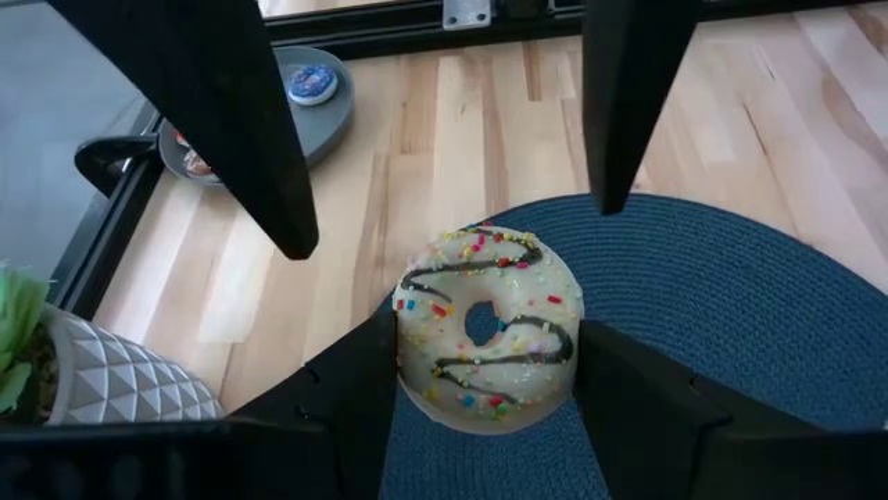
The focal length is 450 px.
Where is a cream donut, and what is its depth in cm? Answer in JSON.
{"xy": [489, 388], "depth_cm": 9.2}
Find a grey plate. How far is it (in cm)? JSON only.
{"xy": [325, 118], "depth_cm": 43.8}
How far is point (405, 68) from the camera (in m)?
0.471
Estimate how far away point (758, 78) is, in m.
0.397
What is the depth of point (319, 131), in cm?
42.9
